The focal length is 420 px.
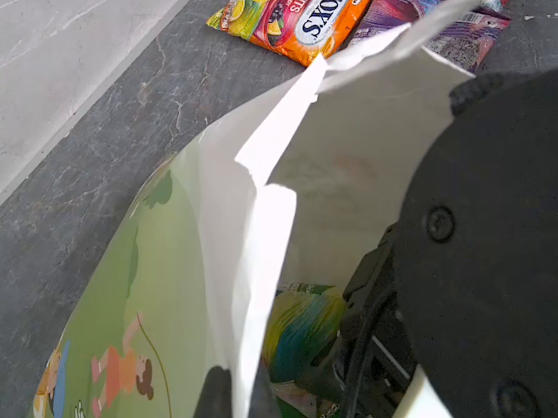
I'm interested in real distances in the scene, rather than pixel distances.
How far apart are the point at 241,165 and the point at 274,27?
0.398 meters

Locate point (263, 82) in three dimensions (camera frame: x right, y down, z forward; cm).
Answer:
(-1.9, -13.5, 46.1)

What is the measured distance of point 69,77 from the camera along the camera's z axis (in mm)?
479

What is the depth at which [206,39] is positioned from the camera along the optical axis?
50.6cm

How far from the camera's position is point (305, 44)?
44.4 centimetres

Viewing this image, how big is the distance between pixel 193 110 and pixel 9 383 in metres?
0.304

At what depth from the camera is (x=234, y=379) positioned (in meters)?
0.083

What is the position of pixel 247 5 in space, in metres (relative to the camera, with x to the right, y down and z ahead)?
(-0.038, -0.226, 0.474)

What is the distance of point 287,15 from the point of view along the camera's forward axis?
0.456m

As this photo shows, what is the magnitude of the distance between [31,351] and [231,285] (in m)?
0.381

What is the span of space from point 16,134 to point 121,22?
183 mm

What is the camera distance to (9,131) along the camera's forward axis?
0.450 meters

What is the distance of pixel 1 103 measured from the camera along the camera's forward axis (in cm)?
43.1

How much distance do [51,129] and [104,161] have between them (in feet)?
0.319

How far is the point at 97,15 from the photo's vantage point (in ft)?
1.560

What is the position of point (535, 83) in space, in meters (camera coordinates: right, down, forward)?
(0.036, -0.017, 0.063)

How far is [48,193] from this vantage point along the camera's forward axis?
17.89 inches
